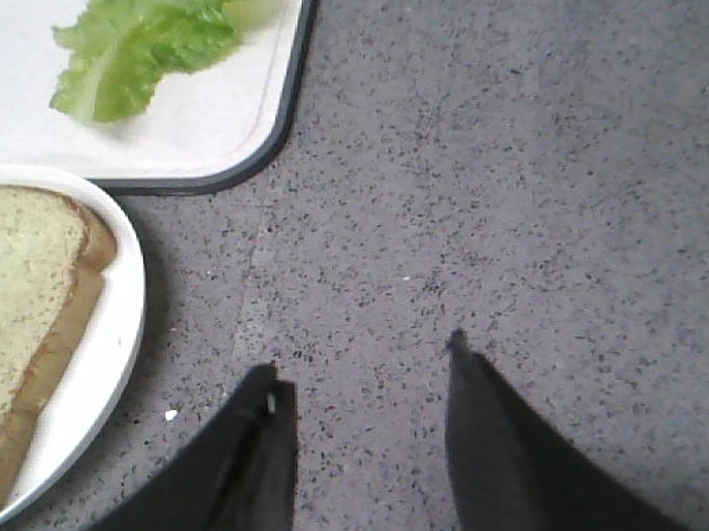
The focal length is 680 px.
1. With x growing to the right, is centre_x minus the lettuce's x greater than zero?
yes
2. Which half of the picture would contain the lettuce, right or left, after a flip that keeps the top and bottom edges where they are?
right
